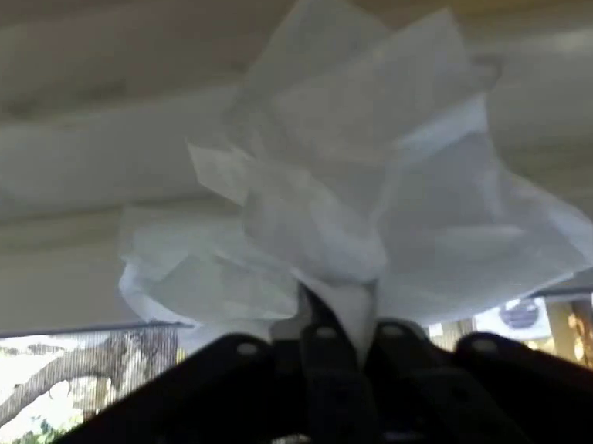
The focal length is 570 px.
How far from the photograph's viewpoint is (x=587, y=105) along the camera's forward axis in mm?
225

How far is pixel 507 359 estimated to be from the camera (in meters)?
0.12

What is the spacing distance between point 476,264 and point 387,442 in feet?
0.26

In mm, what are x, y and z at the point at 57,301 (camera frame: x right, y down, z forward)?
(-119, 40, 271)

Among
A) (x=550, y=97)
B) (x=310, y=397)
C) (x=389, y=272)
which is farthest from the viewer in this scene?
(x=550, y=97)

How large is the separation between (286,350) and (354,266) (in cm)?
3.2

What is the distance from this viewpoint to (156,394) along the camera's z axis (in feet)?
0.34

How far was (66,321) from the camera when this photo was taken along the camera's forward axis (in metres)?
0.27

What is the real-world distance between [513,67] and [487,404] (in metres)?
0.14

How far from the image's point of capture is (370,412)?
0.10m

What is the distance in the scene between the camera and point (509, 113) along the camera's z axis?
227 millimetres

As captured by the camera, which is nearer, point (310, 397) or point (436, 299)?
point (310, 397)

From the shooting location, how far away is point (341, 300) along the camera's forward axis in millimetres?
148

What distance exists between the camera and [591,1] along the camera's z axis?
19.0cm

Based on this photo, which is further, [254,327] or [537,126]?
[537,126]

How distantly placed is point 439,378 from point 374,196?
57 mm

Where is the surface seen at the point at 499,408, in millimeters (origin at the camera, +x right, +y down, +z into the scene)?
(33, 31, 98)

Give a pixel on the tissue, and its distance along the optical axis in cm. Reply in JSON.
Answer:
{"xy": [425, 206], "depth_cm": 15.4}
